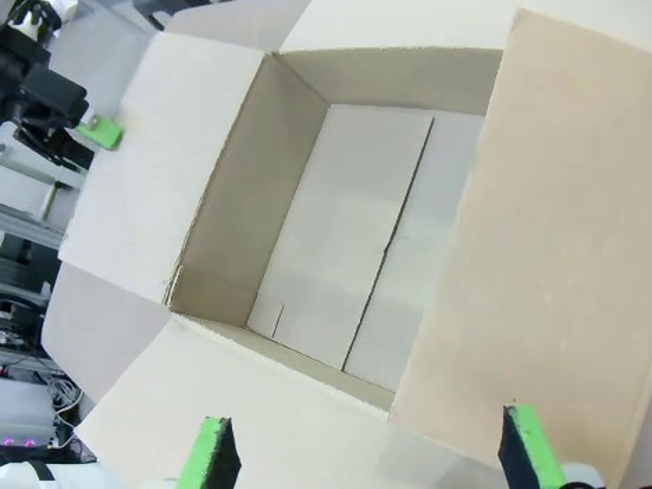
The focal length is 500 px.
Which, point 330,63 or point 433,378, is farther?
point 330,63

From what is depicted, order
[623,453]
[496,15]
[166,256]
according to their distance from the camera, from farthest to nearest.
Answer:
[166,256] > [496,15] > [623,453]

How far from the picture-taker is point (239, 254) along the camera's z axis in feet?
1.483

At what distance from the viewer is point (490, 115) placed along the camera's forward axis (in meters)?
0.247

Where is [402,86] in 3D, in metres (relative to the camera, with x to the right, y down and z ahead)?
(0.064, -0.136, 0.417)

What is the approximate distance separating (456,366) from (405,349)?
163 mm

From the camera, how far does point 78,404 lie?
83.38 inches

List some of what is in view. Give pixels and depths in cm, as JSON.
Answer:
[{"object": "box", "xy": [227, 207], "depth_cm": 42.5}]

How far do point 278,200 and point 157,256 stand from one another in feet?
0.432

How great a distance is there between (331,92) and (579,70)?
0.903 feet

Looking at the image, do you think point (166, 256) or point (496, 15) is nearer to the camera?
point (496, 15)

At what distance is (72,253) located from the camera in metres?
0.435

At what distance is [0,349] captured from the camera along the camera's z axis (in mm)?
1846

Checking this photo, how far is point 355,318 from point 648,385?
25.4 cm

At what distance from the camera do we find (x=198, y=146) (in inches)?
16.12

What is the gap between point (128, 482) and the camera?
30.6 centimetres

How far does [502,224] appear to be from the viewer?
235 millimetres

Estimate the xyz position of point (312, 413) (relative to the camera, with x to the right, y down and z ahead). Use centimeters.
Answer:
(-0.9, 10.6, 30.4)
